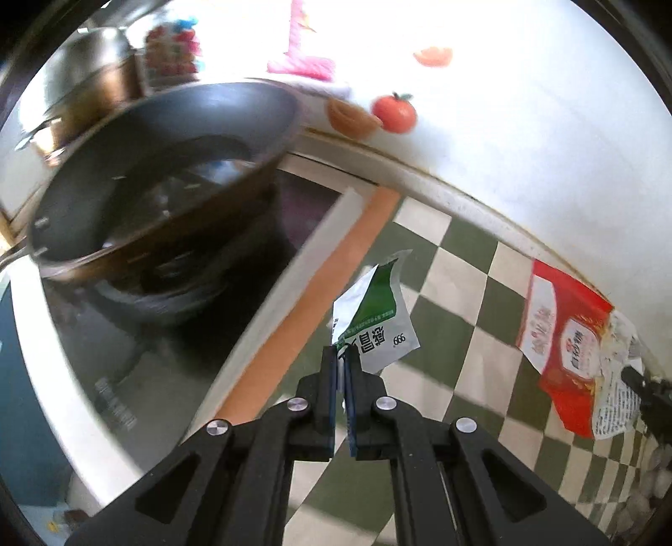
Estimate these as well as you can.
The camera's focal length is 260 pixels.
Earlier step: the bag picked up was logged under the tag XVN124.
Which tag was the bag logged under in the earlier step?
XVN124
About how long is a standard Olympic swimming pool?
50 metres
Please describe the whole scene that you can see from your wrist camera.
I see a kitchen counter with a dark pan on a black cooktop at the left and a green-and-white checkered surface beside it. My gripper is at a small green and white packet, and a red printed packet lies to the right. A pale wall with food-themed pictures, including a tomato, runs along the back.
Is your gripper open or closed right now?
Closed, or nearly so
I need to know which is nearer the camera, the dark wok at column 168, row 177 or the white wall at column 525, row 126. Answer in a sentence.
The white wall is closer.
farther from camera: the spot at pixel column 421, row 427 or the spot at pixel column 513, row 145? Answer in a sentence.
The spot at pixel column 513, row 145 sits farther back.
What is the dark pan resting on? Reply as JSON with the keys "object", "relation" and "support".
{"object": "dark pan", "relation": "on", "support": "black glossy cooktop"}
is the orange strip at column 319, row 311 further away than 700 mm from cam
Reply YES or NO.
NO
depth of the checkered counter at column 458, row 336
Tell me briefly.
About 280 mm from the camera.
